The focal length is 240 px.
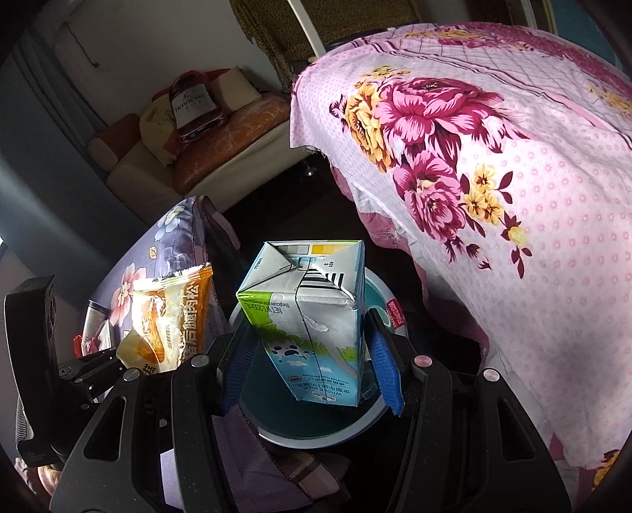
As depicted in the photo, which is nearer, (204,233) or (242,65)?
(204,233)

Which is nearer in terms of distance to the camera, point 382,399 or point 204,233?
point 382,399

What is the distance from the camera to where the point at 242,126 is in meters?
0.935

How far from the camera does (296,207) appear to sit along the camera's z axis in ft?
3.717

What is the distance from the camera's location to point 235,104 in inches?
42.70

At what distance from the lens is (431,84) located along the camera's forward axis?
213 mm

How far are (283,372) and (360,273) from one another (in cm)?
8.1

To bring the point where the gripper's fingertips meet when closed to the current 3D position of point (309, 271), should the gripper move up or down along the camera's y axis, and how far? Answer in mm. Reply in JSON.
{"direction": "up", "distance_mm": 30}

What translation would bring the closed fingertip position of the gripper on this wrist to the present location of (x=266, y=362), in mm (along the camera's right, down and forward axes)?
(-65, 114, 184)

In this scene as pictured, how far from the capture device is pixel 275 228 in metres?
1.110

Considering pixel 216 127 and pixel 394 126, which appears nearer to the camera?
pixel 394 126

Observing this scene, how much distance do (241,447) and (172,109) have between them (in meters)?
1.465

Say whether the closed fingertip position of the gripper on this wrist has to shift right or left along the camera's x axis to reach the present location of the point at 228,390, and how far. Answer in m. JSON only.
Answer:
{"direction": "left", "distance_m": 0.030}

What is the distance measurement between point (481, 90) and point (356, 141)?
0.211m

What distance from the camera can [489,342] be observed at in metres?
0.285

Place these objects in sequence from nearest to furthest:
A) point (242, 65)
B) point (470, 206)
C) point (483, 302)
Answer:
point (470, 206)
point (483, 302)
point (242, 65)

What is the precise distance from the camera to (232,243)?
0.658 meters

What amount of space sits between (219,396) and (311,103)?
50.7cm

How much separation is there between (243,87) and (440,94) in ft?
4.258

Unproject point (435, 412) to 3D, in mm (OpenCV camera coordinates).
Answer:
(34, 43, 49)

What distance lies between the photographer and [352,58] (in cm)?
39.1

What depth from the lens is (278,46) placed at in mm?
1024

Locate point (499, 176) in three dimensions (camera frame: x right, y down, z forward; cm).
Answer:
(15.0, -6.2, 14.4)

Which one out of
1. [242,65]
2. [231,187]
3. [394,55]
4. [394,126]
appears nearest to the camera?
[394,126]

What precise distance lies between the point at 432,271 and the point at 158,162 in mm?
1305

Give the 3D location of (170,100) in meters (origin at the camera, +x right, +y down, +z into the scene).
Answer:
(-0.798, -0.873, 0.995)

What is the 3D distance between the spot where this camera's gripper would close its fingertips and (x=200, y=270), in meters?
0.108
